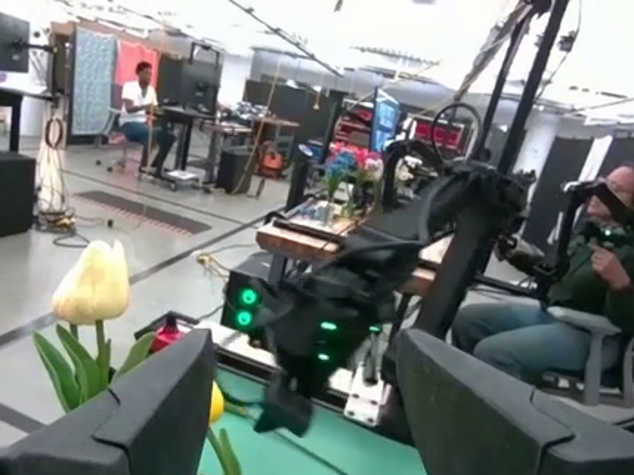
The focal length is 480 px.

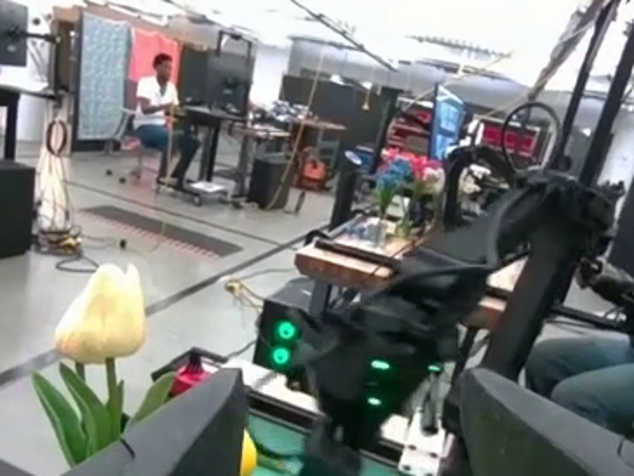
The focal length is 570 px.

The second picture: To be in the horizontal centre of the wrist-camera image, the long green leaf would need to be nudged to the right.
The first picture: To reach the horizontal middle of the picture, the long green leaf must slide right.
